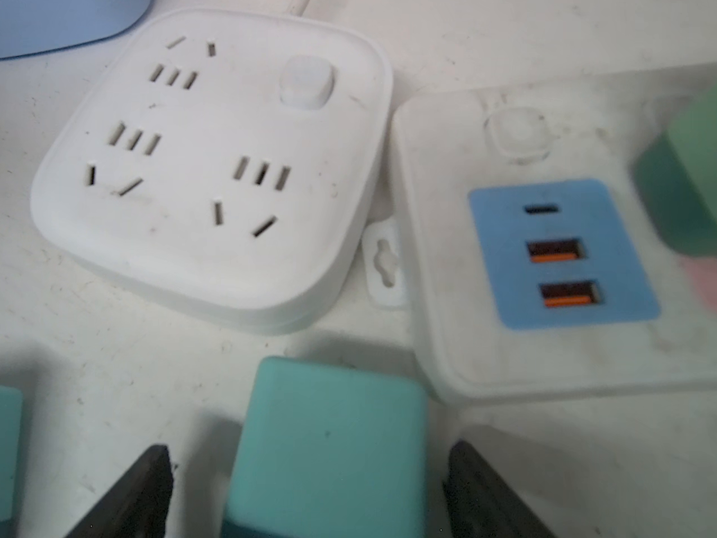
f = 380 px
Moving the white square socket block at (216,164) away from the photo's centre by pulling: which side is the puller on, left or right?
Left.
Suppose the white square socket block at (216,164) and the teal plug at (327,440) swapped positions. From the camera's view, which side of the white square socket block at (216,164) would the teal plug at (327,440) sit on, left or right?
Left.
